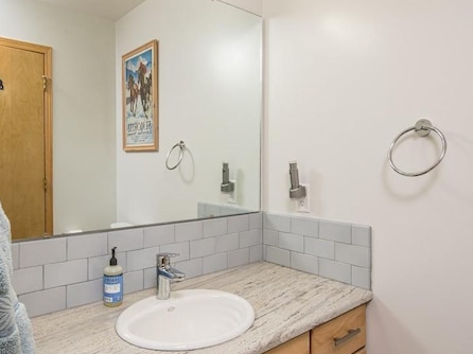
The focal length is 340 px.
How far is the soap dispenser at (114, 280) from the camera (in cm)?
109.0
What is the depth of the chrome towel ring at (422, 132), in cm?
109.9
